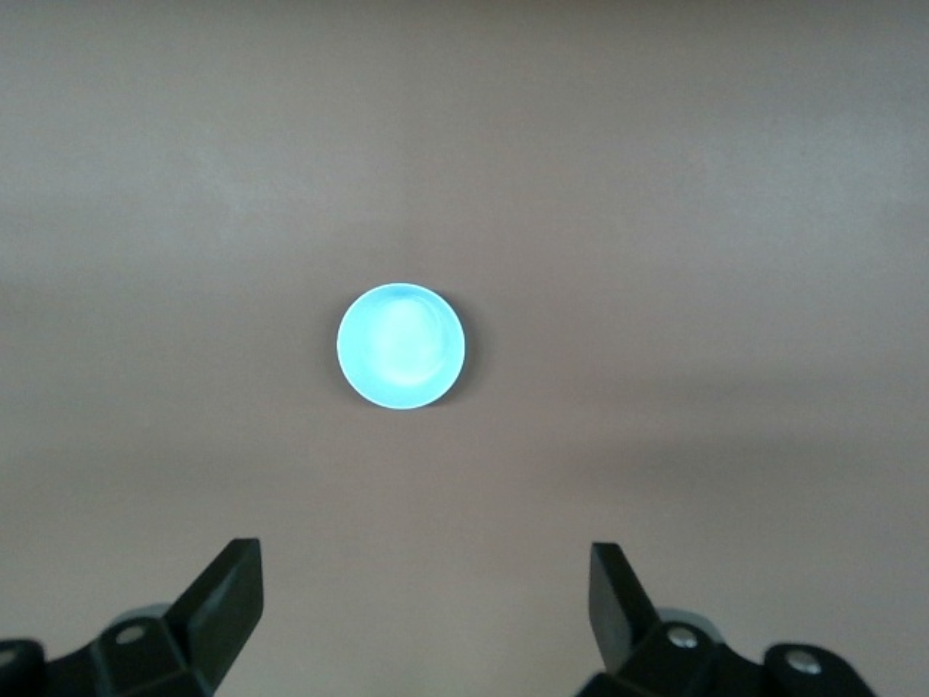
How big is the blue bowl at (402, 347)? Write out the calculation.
True size ≈ 12.2 cm
Edges: (337, 347), (465, 347)
Size in pixels = 465 - 337 = 128 px
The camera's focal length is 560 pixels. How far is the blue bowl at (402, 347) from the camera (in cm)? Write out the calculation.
Distance = focal length × true size / size in pixels = 560 × 12.2 / 128 = 53.4 cm
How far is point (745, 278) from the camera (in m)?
0.554
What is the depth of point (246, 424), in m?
0.586
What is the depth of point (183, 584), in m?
0.614
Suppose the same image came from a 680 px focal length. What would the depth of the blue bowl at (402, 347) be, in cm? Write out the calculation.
Distance = focal length × true size / size in pixels = 680 × 12.2 / 128 = 64.8 cm
